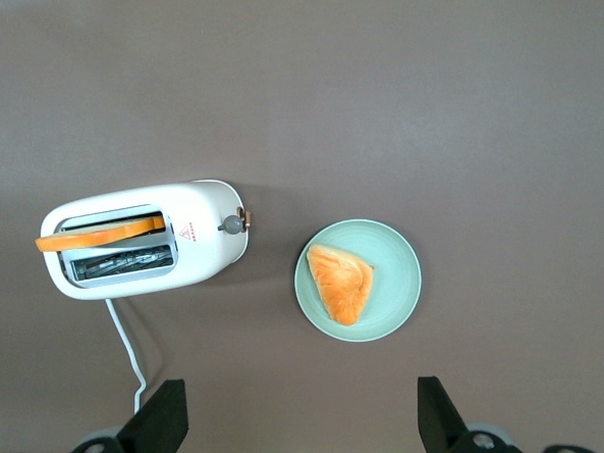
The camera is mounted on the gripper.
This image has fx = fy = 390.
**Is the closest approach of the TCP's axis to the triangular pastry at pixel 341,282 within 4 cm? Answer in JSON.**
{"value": false}

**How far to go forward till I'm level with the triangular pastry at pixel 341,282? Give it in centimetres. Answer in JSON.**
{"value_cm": 43.6}

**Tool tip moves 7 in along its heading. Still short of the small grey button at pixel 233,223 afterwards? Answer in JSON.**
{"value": true}

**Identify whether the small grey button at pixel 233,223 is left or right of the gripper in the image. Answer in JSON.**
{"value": "left"}

